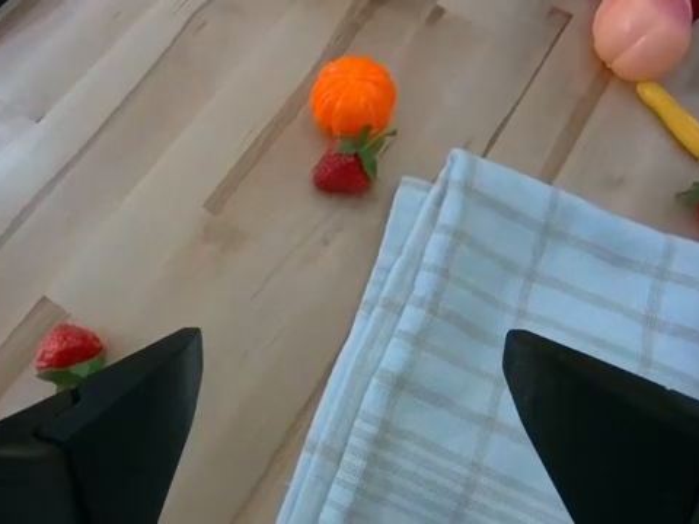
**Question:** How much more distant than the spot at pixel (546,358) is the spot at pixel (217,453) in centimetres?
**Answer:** 15.1 centimetres

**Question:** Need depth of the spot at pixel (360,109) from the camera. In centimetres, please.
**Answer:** 28.1 centimetres

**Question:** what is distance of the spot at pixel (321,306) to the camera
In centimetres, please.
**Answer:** 27.2 centimetres

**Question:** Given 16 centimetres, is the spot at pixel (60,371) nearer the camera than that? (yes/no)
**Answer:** no

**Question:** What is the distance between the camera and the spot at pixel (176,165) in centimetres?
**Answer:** 29.7 centimetres

